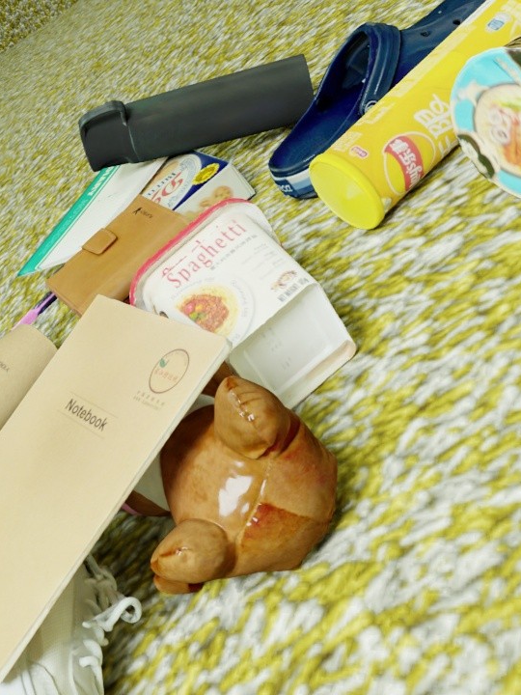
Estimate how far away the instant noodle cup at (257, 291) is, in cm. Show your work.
Edges: (178, 234), (314, 390)
Physical size across the view ~ 14.3 cm
Size in pixels = sqrt((314 - 178)**2 + (390 - 234)**2) = 207 px
Focal length ~ 890 px
Depth = focal length * physical size / size in pixels = 890 * 14.3 / 207 = 61.5 cm
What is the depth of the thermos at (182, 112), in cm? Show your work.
Edges: (82, 143), (311, 85)
Physical size across the view ~ 24.6 cm
Size in pixels = sqrt((311 - 82)**2 + (143 - 85)**2) = 236 px
Depth = focal length * physical size / size in pixels = 890 * 24.6 / 236 = 92.8 cm
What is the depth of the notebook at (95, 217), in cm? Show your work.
Edges: (17, 275), (165, 159)
Physical size across the view ~ 21.3 cm
Size in pixels = sqrt((165 - 17)**2 + (275 - 159)**2) = 188 px
Depth = focal length * physical size / size in pixels = 890 * 21.3 / 188 = 100.8 cm
